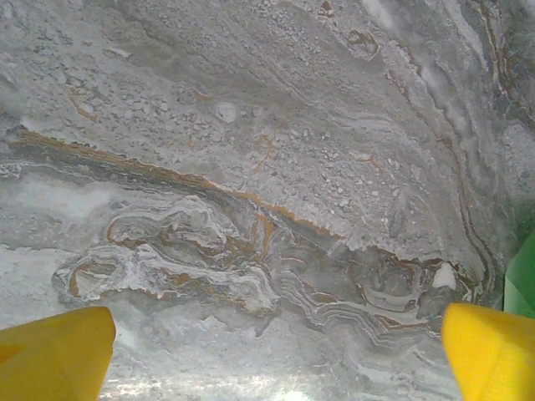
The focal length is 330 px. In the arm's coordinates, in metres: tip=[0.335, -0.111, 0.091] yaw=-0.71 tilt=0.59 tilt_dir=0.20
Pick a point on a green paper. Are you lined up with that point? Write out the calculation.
Green paper: pixel (519, 296)
Going straight down, the gripper lands at: (217, 272)
Error right in the image ≈ 0.213 m
Error up in the image ≈ -0.033 m
Image right, in the arm's axes = (cos(yaw), sin(yaw)) = (cos(-0.71), sin(-0.71)) = (0.758, -0.652)
Image up, in the arm's axes = (-sin(yaw), cos(yaw)) = (0.652, 0.758)
Move = error right × image right + error up × image up = 0.213 × (0.758, -0.652) + (-0.033) × (0.652, 0.758) = (0.140, -0.164) m
Target = tip + move = (0.335, -0.111) + (0.140, -0.164) = (0.475, -0.275) m
Distance to move = √(0.140² + (-0.164)²) = 0.216 m
Lined up (within 0.02 m)? 0.216 ≥ 0.02, so no
